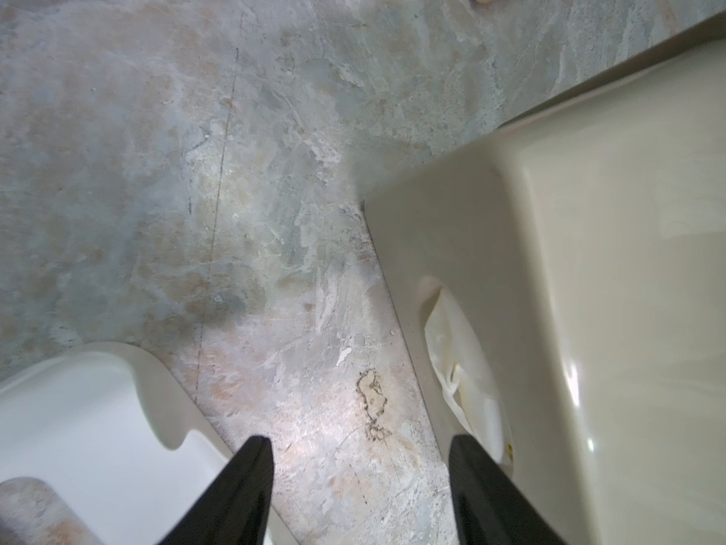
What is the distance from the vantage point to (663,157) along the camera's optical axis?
0.067m

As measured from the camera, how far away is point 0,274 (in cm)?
11.2

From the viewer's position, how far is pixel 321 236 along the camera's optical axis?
0.524 ft

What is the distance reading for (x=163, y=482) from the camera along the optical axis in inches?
5.19

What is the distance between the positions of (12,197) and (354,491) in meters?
0.199

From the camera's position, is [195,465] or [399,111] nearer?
[195,465]

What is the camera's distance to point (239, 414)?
0.146m

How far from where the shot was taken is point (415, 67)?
178 millimetres

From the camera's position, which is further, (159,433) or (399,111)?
(399,111)

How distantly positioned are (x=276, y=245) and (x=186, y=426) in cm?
8.7

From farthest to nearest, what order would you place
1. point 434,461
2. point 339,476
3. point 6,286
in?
point 434,461 → point 339,476 → point 6,286

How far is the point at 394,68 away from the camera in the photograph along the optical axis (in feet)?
0.568

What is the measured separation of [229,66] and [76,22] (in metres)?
0.055

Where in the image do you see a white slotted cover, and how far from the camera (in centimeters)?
(48, 416), 11.8 centimeters

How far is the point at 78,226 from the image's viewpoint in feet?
0.396

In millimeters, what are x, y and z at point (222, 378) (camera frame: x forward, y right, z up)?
(142, -66, -47)

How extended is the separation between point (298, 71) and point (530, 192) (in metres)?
0.135

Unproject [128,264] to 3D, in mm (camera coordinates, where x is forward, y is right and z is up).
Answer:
(128, -99, 3)
